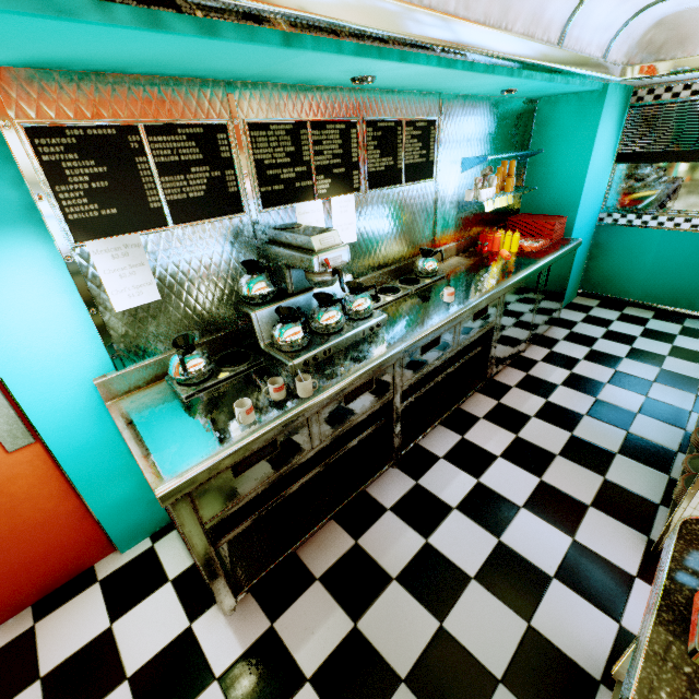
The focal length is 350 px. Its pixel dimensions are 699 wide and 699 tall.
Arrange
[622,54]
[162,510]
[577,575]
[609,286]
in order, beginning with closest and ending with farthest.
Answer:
1. [577,575]
2. [162,510]
3. [622,54]
4. [609,286]

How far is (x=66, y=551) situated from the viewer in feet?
7.15

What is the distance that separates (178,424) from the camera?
176 cm

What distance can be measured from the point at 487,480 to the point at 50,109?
10.9 ft

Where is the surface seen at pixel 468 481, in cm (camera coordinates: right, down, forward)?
(92, 102, 271)

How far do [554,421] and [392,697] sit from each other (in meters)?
2.49

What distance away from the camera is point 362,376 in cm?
208

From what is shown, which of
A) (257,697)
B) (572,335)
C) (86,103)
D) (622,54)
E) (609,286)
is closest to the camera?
(86,103)

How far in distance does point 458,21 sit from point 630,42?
2772 millimetres

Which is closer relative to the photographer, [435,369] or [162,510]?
[162,510]

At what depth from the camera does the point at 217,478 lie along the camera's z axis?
161 centimetres

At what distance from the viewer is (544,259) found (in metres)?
3.65

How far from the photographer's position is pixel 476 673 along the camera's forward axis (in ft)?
5.70

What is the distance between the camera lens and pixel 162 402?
193cm

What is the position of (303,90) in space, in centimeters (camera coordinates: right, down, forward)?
(-29, -161, 218)

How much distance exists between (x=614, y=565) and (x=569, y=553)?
24 centimetres

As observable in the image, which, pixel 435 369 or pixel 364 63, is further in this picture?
pixel 435 369

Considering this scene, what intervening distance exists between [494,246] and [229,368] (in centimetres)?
329

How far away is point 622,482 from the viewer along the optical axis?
8.58ft

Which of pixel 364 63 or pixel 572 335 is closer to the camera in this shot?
pixel 364 63

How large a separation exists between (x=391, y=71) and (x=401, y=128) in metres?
0.89

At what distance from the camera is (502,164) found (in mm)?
3994

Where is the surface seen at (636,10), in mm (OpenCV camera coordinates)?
(2209, -2613, 2693)
